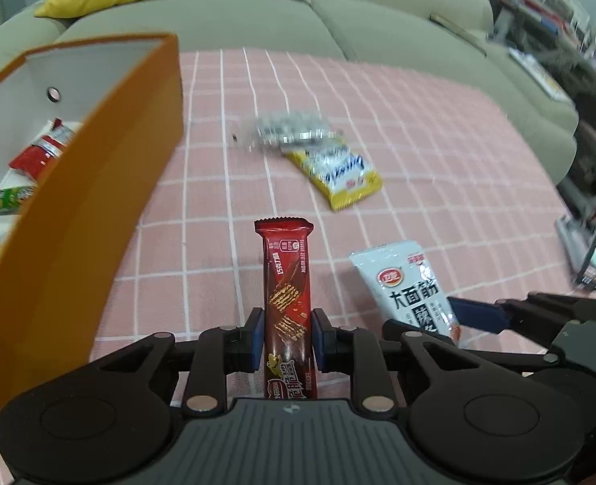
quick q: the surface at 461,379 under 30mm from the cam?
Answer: no
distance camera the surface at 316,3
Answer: 656mm
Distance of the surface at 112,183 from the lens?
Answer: 168mm
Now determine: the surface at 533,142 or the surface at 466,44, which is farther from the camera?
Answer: the surface at 466,44
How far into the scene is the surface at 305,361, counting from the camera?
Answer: 135mm
